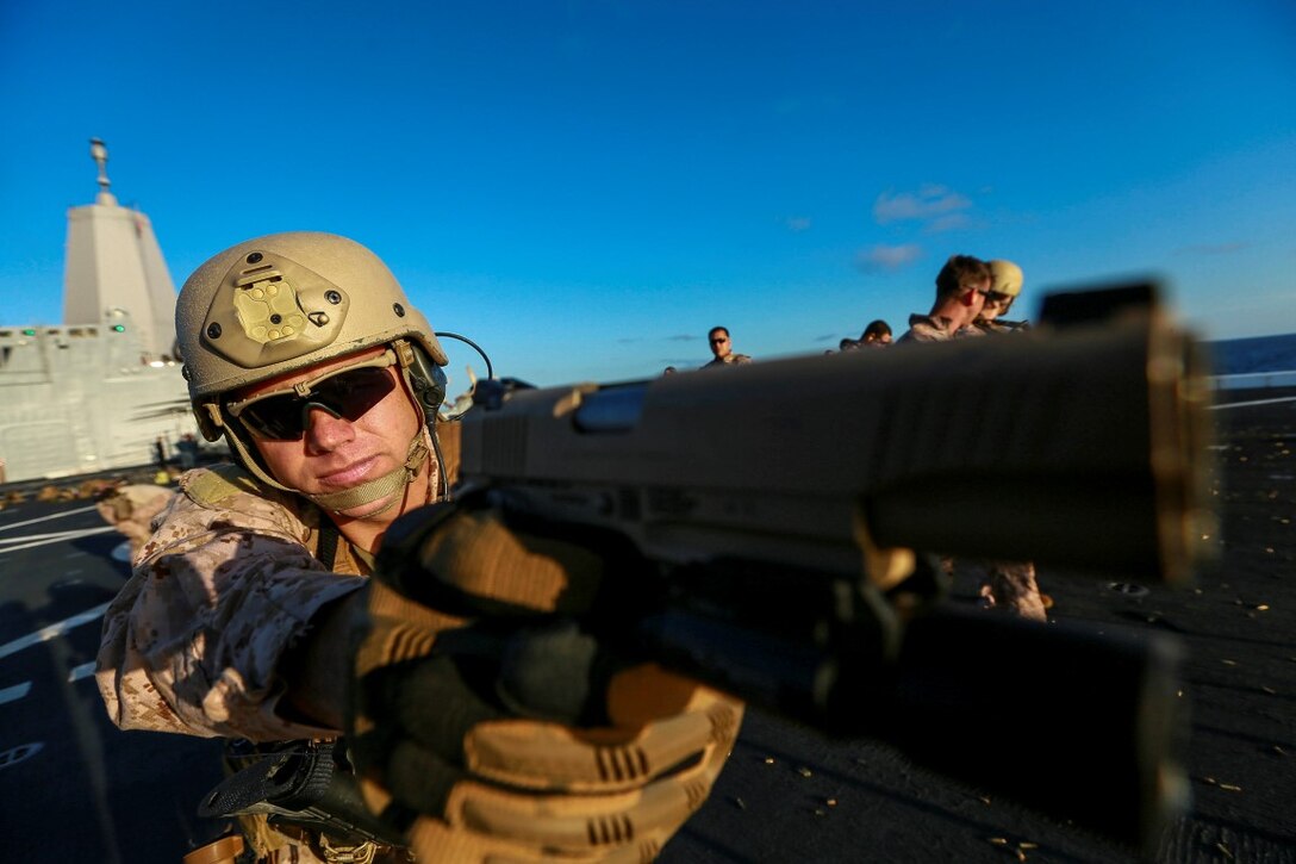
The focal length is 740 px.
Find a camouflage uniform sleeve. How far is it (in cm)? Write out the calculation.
Position in the image: (215, 616)
Endpoints: (162, 731), (268, 497)
Size in the image = sqrt((268 - 162)^2 + (731 - 497)^2) = 257 px
True size ≈ 20.9 cm
Depth = focal length * true size / size in the image = 740 * 20.9 / 257 = 60.2 cm
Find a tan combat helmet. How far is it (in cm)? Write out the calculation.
Position in the image: (299, 333)
Endpoints: (178, 304), (444, 364)
Size in the image = sqrt((444 - 178)^2 + (364 - 304)^2) = 273 px
True size ≈ 29.3 cm
Depth = focal length * true size / size in the image = 740 * 29.3 / 273 = 79.4 cm
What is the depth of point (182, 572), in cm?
60.7
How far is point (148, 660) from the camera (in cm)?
59.7
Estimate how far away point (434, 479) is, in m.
0.897
